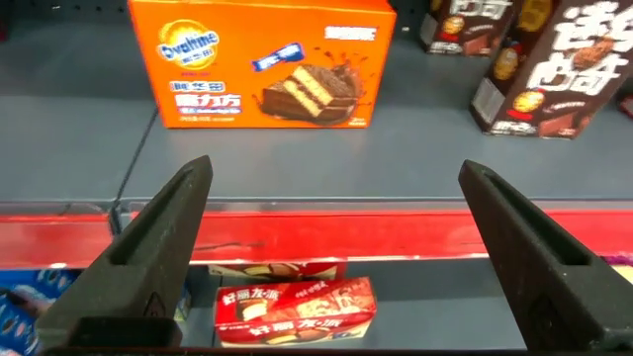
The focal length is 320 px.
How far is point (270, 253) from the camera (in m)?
0.24
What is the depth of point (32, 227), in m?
0.21
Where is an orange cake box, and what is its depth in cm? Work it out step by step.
Position in the image: (263, 59)
Edge pixels: (145, 63), (383, 63)
Size in the image = 383 − 145 = 238 px
Real size ≈ 17.4 cm
Depth = focal length × real size ÷ size in the image = 320 × 17.4 ÷ 238 = 23.4 cm
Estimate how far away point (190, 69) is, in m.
0.24
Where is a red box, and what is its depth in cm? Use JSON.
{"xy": [296, 307], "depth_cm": 50.7}
